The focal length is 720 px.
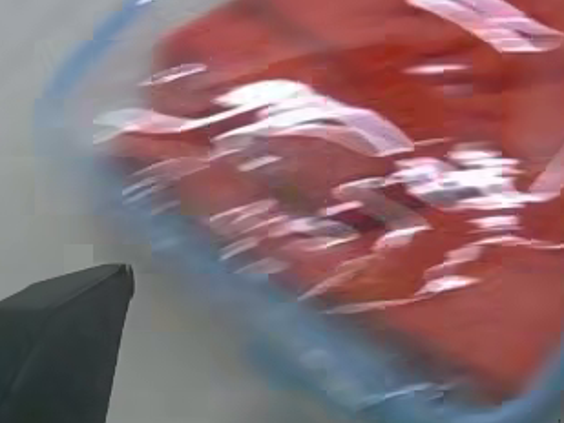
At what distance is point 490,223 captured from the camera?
0.215 m

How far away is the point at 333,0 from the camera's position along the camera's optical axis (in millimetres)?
269

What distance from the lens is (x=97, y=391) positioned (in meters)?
0.087

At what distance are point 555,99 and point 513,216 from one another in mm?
43

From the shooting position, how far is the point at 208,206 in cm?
24.3

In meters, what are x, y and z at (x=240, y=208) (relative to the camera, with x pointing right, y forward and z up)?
(-0.013, 0.239, 0.001)

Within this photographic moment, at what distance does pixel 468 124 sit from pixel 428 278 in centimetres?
5.3

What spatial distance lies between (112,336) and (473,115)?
167mm

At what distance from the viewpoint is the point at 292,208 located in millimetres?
233

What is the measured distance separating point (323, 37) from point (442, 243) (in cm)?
9.0

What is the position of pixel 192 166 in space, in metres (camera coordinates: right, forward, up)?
(-0.030, 0.249, 0.015)

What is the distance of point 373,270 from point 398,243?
12 millimetres

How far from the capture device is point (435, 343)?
8.01 inches

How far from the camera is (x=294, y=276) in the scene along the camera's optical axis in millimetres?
230

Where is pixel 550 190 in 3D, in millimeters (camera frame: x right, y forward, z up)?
(82, 216, 6)

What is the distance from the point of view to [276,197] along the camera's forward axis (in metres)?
0.236

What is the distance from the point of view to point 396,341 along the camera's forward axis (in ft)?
0.685
